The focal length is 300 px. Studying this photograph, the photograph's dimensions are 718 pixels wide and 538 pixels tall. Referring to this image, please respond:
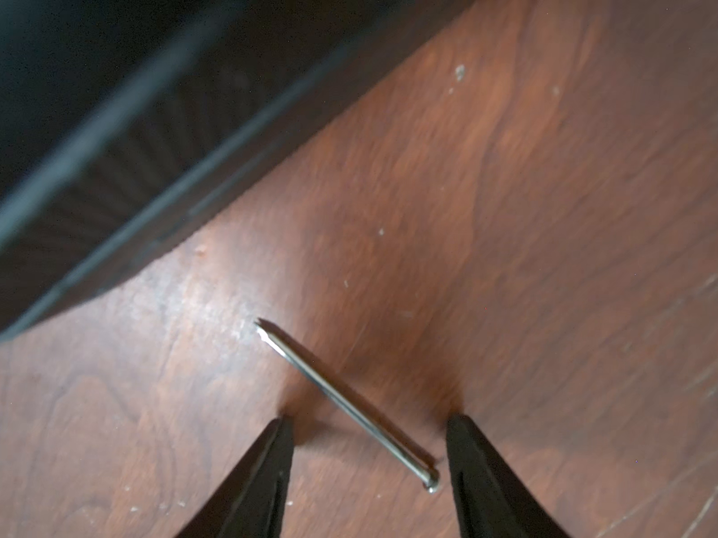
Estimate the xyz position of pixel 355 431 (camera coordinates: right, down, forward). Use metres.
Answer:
(-0.001, 0.048, 0.097)

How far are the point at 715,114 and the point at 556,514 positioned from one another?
12.3 cm

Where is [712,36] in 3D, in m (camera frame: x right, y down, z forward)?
(0.076, -0.047, 0.061)

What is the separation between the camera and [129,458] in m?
0.104

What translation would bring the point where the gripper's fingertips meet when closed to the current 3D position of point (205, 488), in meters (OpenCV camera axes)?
(-0.057, 0.021, 0.011)

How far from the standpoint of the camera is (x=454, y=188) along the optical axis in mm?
73

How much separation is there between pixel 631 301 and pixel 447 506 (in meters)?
0.087

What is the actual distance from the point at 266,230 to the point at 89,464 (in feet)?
0.329

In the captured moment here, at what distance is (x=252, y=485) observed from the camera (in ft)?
0.230

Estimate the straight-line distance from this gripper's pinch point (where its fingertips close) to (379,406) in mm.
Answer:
10

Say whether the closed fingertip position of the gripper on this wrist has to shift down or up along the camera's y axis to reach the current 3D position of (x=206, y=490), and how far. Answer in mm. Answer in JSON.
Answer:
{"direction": "down", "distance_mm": 22}

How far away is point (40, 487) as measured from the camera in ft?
0.358

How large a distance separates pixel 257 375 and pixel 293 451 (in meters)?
0.029

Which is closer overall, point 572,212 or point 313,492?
point 572,212

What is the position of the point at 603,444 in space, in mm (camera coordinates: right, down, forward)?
(80, 53, 96)

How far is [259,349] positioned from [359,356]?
0.029m

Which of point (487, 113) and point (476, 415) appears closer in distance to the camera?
point (487, 113)

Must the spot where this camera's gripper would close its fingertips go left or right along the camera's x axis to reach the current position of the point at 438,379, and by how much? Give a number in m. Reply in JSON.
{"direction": "right", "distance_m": 0.019}

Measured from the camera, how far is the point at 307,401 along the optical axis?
93mm

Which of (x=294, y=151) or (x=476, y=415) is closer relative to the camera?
(x=294, y=151)

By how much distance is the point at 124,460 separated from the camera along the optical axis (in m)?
0.104

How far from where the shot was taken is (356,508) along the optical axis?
0.108 metres

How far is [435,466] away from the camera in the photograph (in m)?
0.101

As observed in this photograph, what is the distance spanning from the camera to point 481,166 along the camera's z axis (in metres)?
0.071

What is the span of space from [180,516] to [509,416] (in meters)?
0.119
